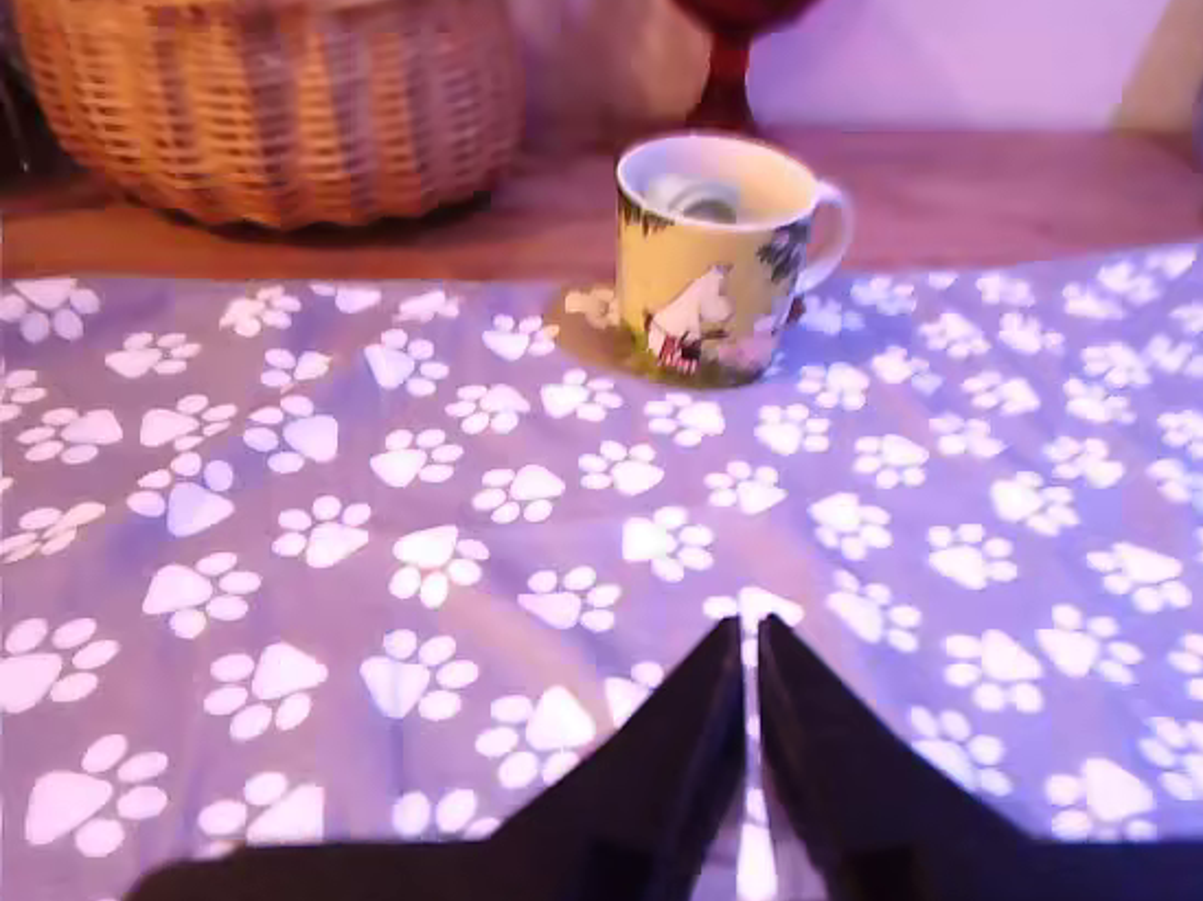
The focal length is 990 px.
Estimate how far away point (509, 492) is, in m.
0.35
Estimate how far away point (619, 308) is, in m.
0.42
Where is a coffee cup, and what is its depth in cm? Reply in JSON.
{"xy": [708, 264], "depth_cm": 37.5}
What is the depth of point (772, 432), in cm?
39.8
